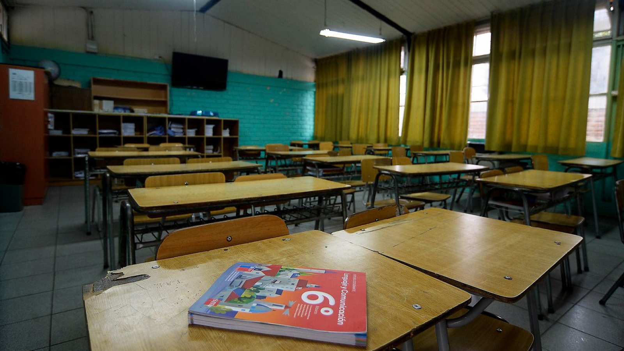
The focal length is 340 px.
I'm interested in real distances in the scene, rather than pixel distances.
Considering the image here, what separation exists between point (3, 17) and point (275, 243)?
737cm

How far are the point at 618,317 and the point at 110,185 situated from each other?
350 centimetres

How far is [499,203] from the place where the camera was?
8.72 ft

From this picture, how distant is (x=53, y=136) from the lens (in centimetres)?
644

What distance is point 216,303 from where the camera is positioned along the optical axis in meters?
0.67

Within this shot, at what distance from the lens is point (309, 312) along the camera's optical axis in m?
0.64

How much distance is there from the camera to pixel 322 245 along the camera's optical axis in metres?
1.09

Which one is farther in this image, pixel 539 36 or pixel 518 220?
pixel 539 36

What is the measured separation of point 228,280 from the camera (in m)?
0.78

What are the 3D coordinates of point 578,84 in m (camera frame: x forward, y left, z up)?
(4.95, -3.86, 1.33)

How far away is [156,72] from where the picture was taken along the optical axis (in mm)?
7742

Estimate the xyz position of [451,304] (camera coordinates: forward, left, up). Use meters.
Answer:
(0.73, -0.30, -0.27)

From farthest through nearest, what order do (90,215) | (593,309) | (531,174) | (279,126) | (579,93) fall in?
(279,126) → (579,93) → (90,215) → (531,174) → (593,309)

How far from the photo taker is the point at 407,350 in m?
0.83

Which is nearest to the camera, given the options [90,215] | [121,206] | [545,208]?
[121,206]

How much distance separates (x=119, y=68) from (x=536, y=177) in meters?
7.78

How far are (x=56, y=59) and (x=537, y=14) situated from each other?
28.2 feet

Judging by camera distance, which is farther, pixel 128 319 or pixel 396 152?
pixel 396 152

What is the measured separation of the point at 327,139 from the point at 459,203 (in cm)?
505

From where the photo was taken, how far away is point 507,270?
955 mm

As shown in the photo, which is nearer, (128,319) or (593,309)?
(128,319)

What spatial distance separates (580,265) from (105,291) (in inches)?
130

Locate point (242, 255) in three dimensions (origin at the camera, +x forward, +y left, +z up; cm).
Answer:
(101, 21, -24)
